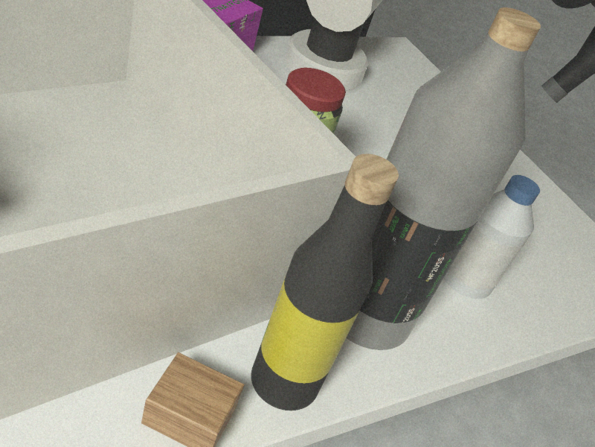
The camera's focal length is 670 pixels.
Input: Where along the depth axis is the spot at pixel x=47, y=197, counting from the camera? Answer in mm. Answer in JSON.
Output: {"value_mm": 644}
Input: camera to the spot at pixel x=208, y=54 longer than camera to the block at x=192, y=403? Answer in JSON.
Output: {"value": true}
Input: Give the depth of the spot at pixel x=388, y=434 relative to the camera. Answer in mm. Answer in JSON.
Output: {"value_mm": 1349}
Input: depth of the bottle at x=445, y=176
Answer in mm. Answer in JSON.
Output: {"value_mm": 482}
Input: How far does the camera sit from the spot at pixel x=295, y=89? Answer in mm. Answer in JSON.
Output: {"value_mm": 629}
